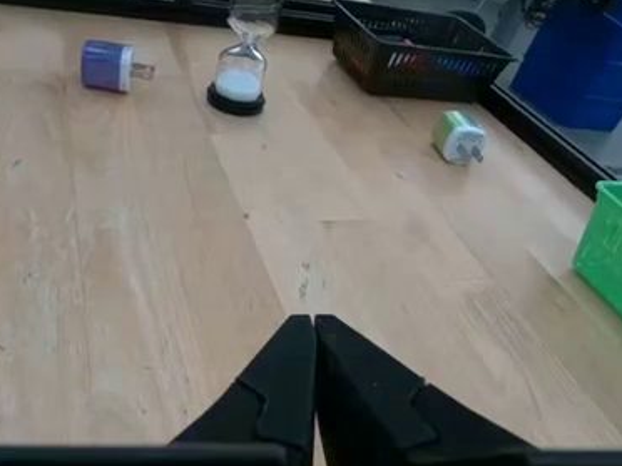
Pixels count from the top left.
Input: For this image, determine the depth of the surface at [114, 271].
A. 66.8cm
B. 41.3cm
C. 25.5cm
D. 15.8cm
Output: C
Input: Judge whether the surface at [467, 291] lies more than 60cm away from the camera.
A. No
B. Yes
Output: A
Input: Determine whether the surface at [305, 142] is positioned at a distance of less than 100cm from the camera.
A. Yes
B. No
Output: A
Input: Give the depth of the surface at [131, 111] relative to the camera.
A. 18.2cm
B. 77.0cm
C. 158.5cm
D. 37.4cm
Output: D
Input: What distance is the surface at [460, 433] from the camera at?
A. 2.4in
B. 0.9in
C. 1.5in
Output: A
